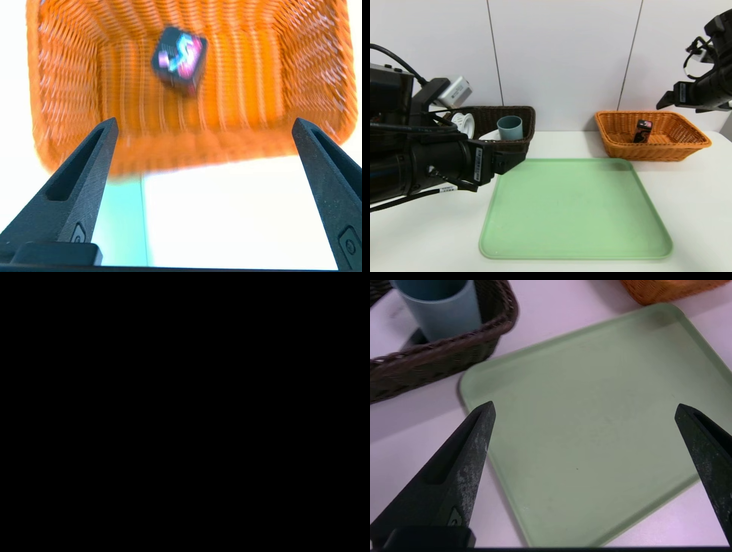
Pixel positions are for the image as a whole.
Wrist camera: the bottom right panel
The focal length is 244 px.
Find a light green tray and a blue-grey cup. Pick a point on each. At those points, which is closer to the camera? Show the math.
Light green tray: at (611, 412), depth ~ 33.6 cm
Blue-grey cup: at (442, 312), depth ~ 23.2 cm
Depths: 23.2 < 33.6
Closer: blue-grey cup
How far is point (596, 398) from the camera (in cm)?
34.1
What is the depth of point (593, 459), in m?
0.31
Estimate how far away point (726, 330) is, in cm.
43.6
